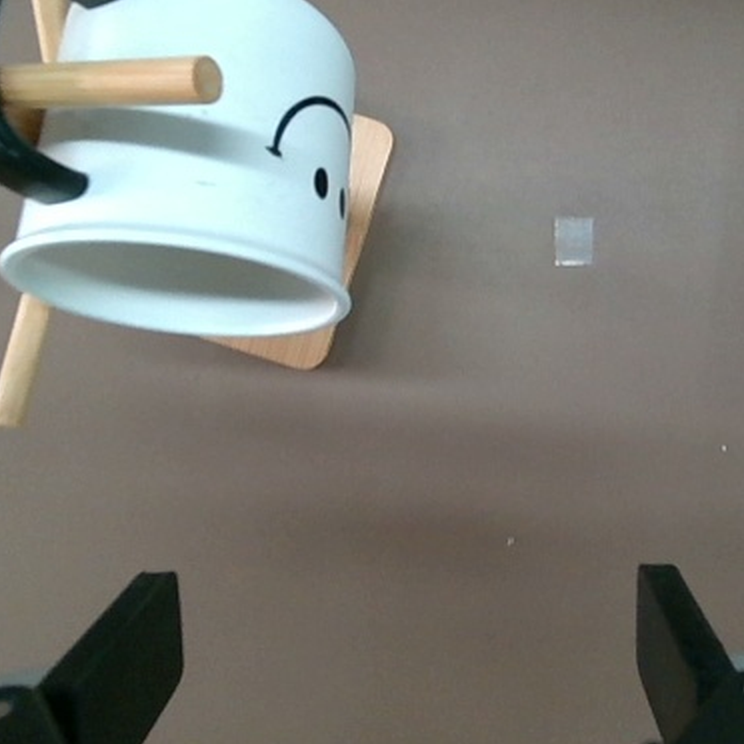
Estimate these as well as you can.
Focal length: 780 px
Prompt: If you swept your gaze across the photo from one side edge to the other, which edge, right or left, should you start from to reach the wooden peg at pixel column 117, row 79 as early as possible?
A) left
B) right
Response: A) left

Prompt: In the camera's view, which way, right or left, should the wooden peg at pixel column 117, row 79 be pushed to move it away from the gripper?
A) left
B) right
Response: A) left

